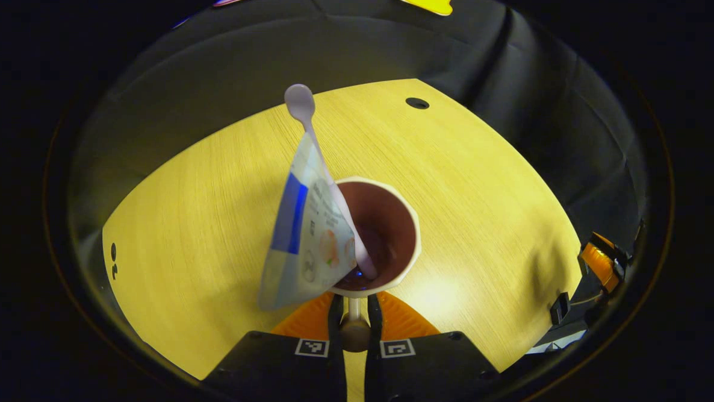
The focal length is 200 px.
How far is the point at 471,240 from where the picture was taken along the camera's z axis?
0.221 meters

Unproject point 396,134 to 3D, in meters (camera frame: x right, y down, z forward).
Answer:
(0.068, -0.131, 0.310)

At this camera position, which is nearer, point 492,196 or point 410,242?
point 410,242

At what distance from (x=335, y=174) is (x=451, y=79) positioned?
21.80 inches

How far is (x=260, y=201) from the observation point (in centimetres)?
23.5

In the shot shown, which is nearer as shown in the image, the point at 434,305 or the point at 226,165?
the point at 434,305

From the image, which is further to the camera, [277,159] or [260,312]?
[277,159]

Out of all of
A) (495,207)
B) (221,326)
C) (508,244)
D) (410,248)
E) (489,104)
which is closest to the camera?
(410,248)

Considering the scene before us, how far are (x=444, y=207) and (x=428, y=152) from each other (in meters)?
0.112

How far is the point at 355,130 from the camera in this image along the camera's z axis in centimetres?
30.8

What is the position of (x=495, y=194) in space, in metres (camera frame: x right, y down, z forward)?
(0.236, -0.013, 0.267)

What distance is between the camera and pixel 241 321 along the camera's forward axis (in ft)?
0.509

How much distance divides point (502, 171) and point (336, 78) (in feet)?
1.315

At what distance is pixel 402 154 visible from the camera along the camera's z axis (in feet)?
0.938

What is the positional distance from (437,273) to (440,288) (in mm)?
22

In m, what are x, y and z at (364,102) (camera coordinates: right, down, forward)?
(0.016, -0.232, 0.355)

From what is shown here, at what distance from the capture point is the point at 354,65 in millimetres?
309

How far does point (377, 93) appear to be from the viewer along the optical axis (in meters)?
0.379

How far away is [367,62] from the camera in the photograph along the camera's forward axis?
1.021ft

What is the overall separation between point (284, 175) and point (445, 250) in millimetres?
244

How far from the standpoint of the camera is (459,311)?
0.569 feet

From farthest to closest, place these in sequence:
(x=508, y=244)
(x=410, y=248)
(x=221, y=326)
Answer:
(x=508, y=244) > (x=221, y=326) > (x=410, y=248)

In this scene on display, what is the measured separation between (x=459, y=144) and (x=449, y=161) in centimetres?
6.9
